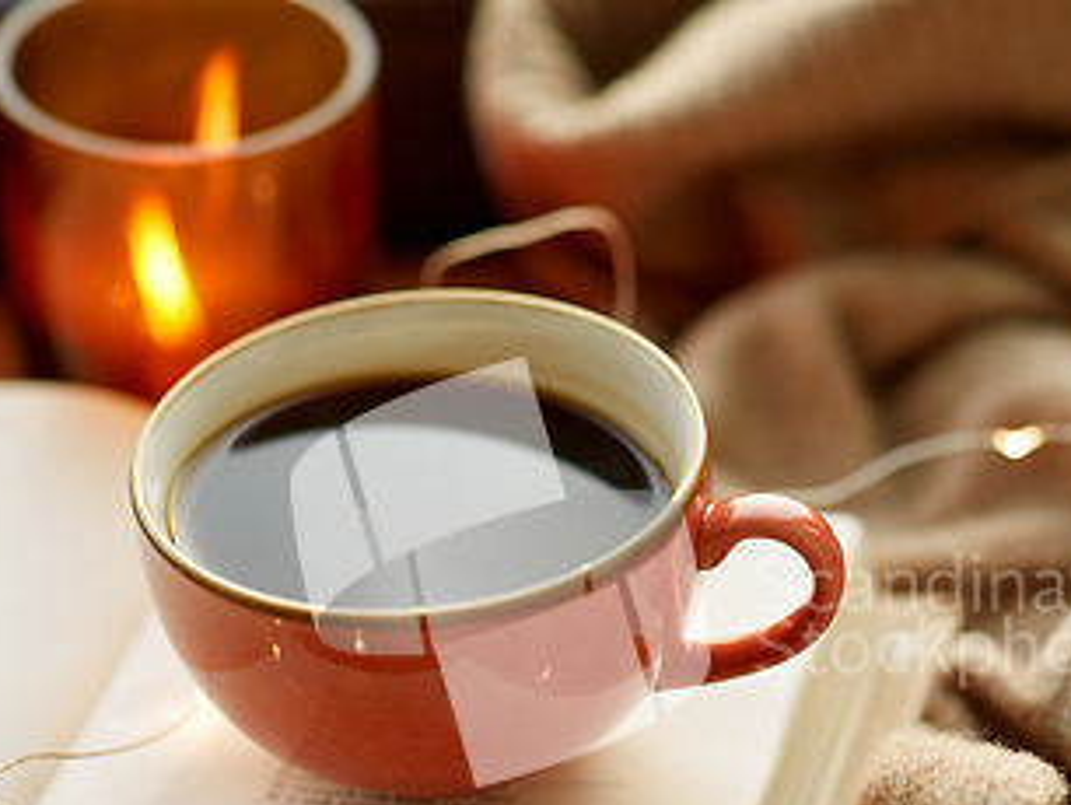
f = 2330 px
> From end to end, how long is the cup rim at x=446, y=610? Measure in cm. Answer in JSON.
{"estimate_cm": 9.8}
> Looking at the pink coffee cup, how wide is it? Measure in cm. Answer in JSON.
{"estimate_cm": 8.8}
> What would you say the width of the cup handle is? Measure in cm. Answer in JSON.
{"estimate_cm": 2.6}
> Camera-to-pink coffee cup range? Measure in cm. Answer in JSON.
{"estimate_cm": 39.5}
